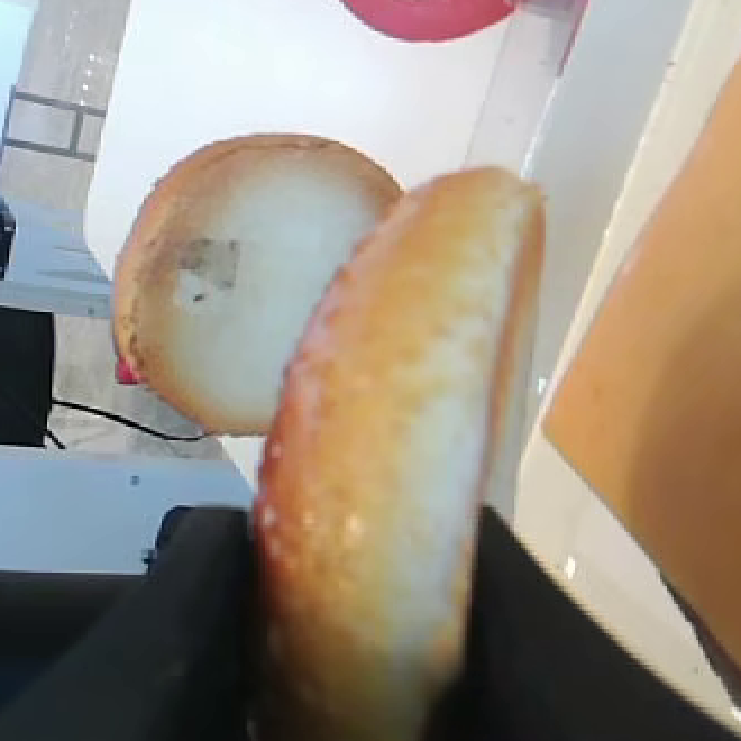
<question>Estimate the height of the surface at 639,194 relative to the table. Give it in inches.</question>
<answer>0.0 in</answer>
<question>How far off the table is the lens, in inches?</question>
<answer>7.6 in</answer>
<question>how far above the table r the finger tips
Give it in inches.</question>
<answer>5.1 in</answer>
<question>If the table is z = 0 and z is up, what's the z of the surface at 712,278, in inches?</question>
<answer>2.0 in</answer>
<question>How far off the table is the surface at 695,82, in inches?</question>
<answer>0.0 in</answer>
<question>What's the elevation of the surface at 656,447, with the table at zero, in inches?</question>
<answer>2.0 in</answer>
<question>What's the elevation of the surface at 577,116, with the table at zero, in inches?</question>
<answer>0.8 in</answer>
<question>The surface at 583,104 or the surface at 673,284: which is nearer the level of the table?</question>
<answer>The surface at 583,104</answer>
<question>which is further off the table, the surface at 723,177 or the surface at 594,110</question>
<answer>The surface at 723,177</answer>
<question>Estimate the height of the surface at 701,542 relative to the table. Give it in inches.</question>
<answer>2.0 in</answer>
